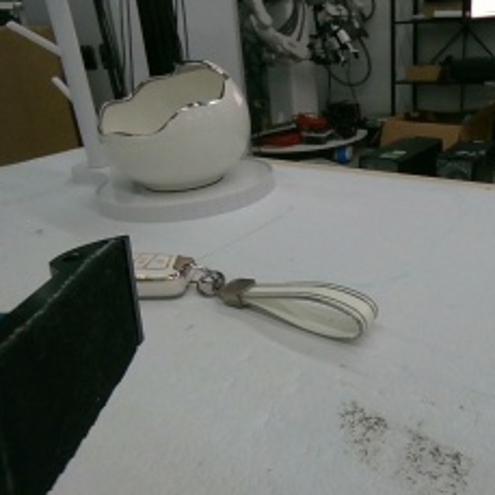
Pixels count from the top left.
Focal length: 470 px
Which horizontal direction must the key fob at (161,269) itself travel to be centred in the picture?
right

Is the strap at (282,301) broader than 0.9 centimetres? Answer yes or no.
yes

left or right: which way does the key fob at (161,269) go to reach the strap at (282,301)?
right

